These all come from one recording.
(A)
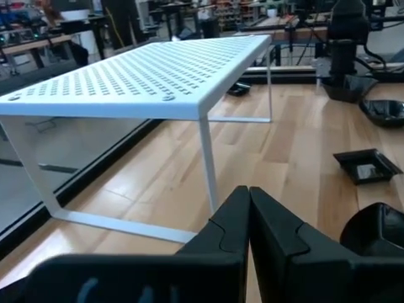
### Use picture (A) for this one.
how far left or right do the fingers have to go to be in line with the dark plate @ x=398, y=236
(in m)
Right 0.139 metres

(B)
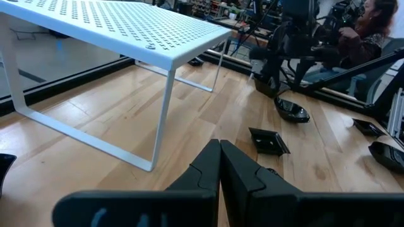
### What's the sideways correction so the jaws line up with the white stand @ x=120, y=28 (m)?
Left 0.104 metres

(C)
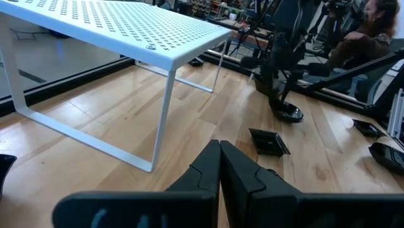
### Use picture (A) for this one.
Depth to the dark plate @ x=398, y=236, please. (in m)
0.236 metres

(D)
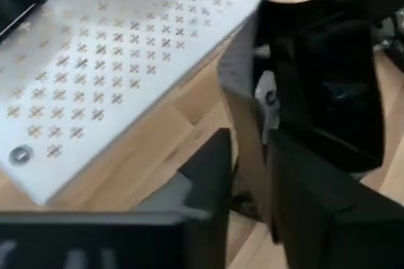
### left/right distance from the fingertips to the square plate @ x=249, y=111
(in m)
Left 0.002 metres

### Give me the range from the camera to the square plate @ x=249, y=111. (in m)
0.104 metres

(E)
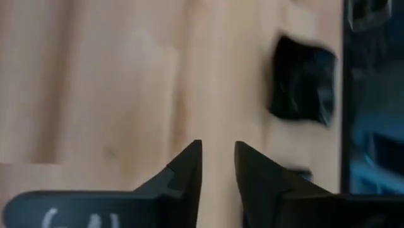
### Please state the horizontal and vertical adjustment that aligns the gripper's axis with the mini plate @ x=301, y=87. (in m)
Right 0.087 metres, up 0.013 metres

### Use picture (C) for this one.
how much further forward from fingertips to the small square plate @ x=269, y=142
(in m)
0.238 metres

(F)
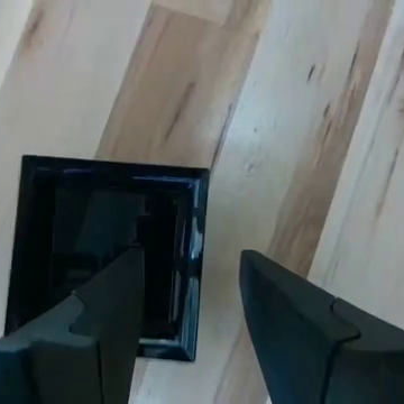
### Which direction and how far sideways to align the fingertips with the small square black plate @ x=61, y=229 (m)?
Left 0.044 metres

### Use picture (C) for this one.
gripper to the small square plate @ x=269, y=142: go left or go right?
Right

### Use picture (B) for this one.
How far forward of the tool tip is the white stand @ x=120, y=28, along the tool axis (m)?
0.151 metres

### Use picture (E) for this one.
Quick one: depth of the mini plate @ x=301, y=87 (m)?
0.202 metres

